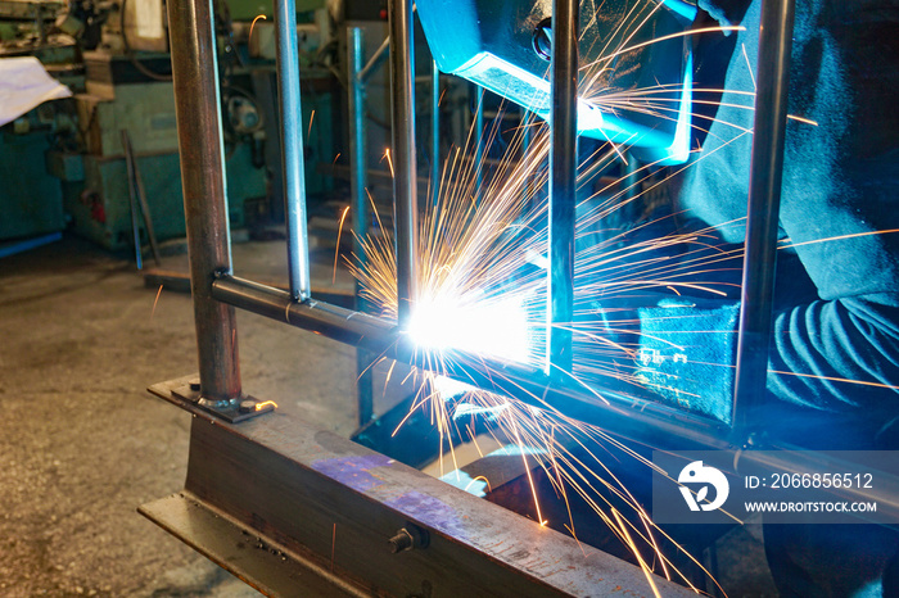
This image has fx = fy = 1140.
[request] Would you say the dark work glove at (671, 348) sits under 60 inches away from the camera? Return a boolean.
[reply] True
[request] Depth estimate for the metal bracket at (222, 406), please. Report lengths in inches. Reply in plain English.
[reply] The metal bracket at (222, 406) sits about 43.2 inches away.
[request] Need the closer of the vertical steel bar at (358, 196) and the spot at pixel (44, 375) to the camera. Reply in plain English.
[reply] The vertical steel bar at (358, 196), I think.
